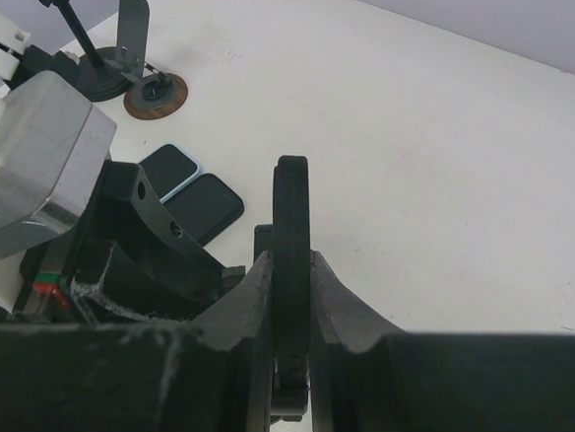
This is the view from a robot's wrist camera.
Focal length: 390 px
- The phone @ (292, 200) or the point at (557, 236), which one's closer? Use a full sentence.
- Out of the point at (557, 236) and the phone @ (292, 200), closest to the camera is the phone @ (292, 200).
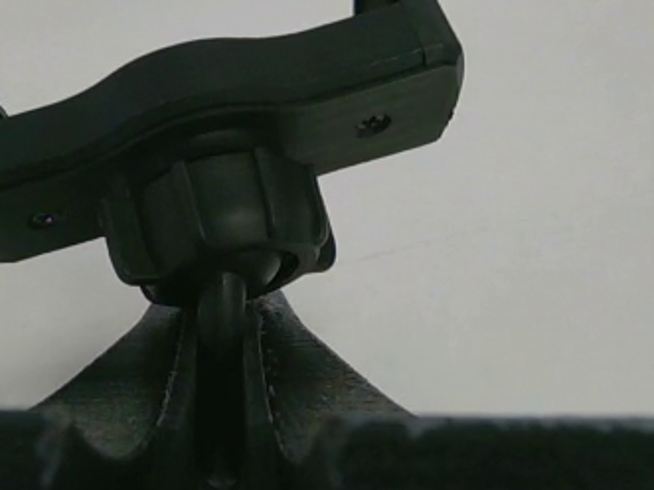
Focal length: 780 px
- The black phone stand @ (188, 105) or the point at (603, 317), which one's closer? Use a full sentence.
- Out of the point at (603, 317) and the black phone stand @ (188, 105), closest to the camera is the black phone stand @ (188, 105).
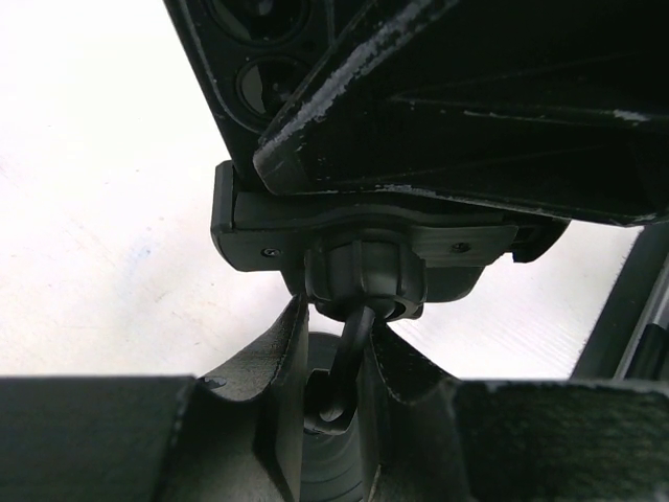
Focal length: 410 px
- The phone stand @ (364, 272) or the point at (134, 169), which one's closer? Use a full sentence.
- Out of the point at (134, 169) and the phone stand @ (364, 272), closest to the camera is the phone stand @ (364, 272).
